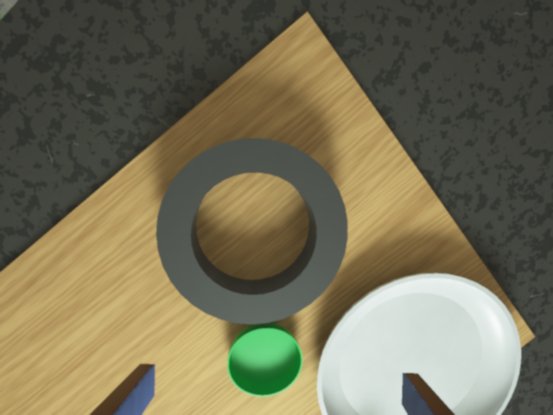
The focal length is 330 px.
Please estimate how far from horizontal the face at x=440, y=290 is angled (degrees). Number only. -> 23
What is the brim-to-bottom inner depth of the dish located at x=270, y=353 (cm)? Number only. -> 1.1
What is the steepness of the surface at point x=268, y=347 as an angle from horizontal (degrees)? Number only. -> 0
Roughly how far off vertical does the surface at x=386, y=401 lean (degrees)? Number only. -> 90
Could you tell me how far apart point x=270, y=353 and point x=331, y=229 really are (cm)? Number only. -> 10.4
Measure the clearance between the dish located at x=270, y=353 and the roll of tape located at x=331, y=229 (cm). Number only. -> 0.9
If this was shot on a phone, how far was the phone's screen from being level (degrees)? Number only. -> 12
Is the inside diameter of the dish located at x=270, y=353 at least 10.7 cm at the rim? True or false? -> false
